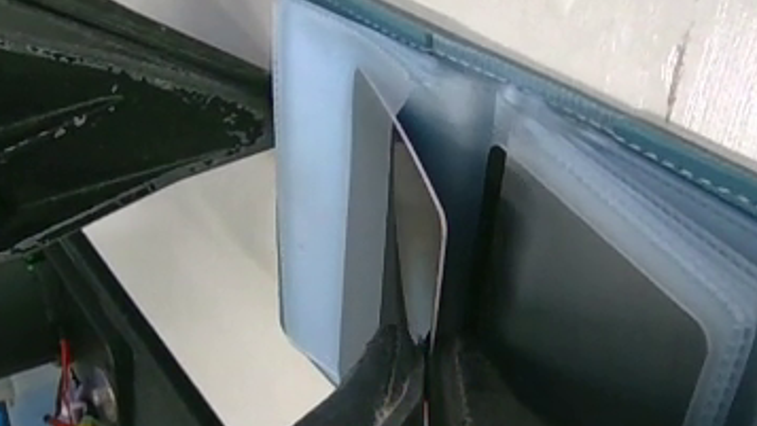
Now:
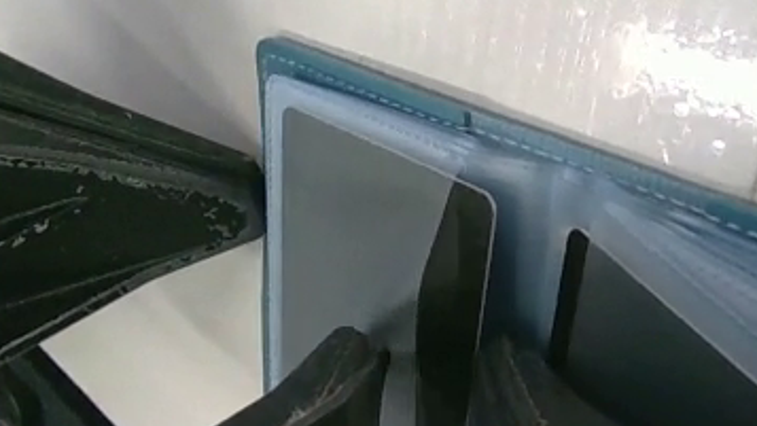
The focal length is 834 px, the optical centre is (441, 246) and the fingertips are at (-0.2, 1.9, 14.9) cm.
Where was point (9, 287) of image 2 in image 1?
[54, 180]
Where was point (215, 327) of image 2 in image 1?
[249, 240]
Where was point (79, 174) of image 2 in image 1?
[113, 73]
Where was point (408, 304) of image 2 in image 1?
[380, 210]
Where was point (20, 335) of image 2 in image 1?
[59, 221]
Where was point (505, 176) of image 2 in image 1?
[455, 95]
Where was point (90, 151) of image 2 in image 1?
[123, 53]
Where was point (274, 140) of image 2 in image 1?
[281, 55]
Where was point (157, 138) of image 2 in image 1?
[186, 49]
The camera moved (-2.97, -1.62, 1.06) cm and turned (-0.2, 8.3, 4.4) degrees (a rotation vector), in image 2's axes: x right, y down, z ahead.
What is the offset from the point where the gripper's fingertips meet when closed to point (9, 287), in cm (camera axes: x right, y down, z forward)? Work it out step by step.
In image 1: (54, 180)
Lens distortion: small
Without the rotation = (54, 180) rotated by (0.2, -8.3, -4.4) degrees = (-109, 209)
Shift in x = -109 − 9 = -118 px
Pixels from centre = -109 − 441 = -550 px
Depth = (focal length × move right − pixels from centre × move ahead) / shift = (834 × (-2.97) − (-550) × 1.06) / (-118) = (-2476.98 − (-583)) / (-118) = -1893.98 / (-118) = 16.1 cm
Right of the camera = (x − centre x) × depth / focal length = (9 − 441) × 16.1 / 834 = -8.3 cm
Down from the camera = (y − centre y) × depth / focal length = (287 − 246) × 16.1 / 834 = 0.8 cm
Offset = (right, down, depth) − fingertips = (-8.3, 0.8, 16.1) − (-0.2, 1.9, 14.9) = (-8.1, -1.1, 1.2) cm
Between the fingers? no
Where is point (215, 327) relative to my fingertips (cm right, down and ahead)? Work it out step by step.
In image 1: (249, 240)
Lens distortion: small
Without the rotation = (249, 240) rotated by (0.2, -8.3, -4.4) degrees = (117, 257)
Shift in x = 117 − 215 = -98 px
Pixels from centre = 117 − 441 = -324 px
Depth = (focal length × move right − pixels from centre × move ahead) / shift = (834 × (-2.97) − (-324) × 1.06) / (-98) = (-2476.98 − (-343.44)) / (-98) = -2133.54 / (-98) = 21.8 cm
Right of the camera = (x − centre x) × depth / focal length = (215 − 441) × 21.8 / 834 = -5.9 cm
Down from the camera = (y − centre y) × depth / focal length = (327 − 246) × 21.8 / 834 = 2.1 cm
Offset = (right, down, depth) − fingertips = (-5.9, 2.1, 21.8) − (-0.2, 1.9, 14.9) = (-5.7, 0.2, 6.9) cm
Between the fingers? no
